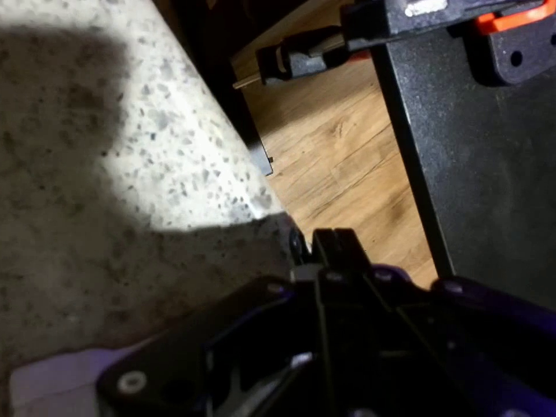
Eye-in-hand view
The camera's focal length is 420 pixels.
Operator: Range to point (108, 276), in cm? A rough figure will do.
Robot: I'd say 17 centimeters.
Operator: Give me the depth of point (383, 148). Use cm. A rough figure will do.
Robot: It's 126 centimeters away.
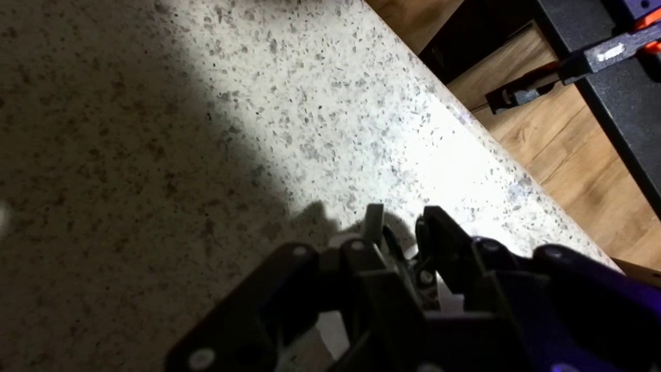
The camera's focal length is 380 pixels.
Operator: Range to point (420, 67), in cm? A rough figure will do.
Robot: I'd say 28 centimeters.
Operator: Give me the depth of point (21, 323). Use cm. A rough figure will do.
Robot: It's 27 centimeters away.
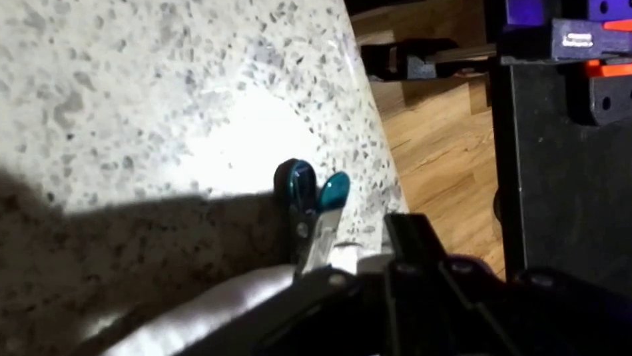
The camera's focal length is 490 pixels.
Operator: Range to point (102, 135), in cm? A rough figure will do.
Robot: I'd say 16 centimeters.
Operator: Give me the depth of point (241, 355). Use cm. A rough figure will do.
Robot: It's 9 centimeters away.
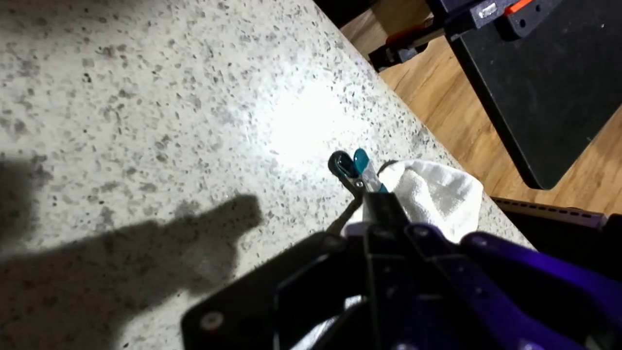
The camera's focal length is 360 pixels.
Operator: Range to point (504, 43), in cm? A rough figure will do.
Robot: I'd say 33 centimeters.
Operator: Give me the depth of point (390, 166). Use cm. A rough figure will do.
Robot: It's 28 centimeters away.
